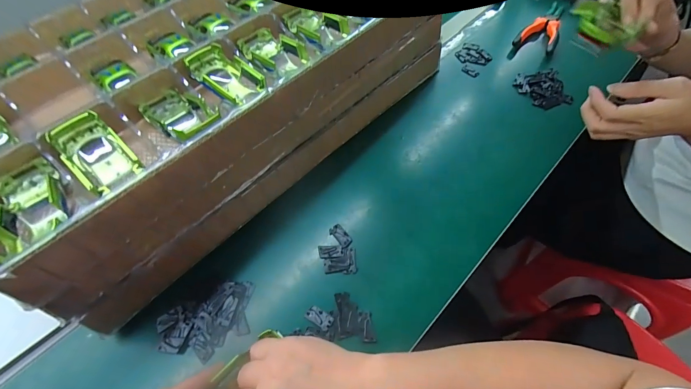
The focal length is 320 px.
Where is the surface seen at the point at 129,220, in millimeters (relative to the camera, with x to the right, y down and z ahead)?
(-204, 25, 300)

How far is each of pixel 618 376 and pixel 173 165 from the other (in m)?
0.40

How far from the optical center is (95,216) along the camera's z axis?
27.9 centimetres

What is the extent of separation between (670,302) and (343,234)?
71.5 cm

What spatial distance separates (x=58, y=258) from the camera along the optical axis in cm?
27.1

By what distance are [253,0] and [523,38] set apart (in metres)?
0.49

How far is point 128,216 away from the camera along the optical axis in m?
0.30

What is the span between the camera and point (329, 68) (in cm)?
40.0

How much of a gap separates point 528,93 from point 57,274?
0.66 metres

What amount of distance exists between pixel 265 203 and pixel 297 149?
88 mm

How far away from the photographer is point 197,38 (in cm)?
49.1

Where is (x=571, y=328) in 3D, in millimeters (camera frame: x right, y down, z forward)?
(428, 253, 602)

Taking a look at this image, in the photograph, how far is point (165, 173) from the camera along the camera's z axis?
0.31 m

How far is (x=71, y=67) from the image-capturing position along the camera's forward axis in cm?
41.7

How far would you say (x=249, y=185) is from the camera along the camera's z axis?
40.1cm

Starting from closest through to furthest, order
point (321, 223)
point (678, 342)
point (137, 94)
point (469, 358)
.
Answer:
1. point (469, 358)
2. point (137, 94)
3. point (321, 223)
4. point (678, 342)

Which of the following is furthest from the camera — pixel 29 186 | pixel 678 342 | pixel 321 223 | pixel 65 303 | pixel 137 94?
pixel 678 342

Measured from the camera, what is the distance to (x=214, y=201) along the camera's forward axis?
0.37 m

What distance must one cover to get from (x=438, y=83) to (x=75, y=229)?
55.5 centimetres

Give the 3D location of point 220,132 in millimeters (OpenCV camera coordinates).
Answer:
(-129, -64, 328)

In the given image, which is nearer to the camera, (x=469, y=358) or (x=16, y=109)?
(x=469, y=358)

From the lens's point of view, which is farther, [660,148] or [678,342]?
[678,342]

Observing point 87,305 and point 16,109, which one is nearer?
point 87,305
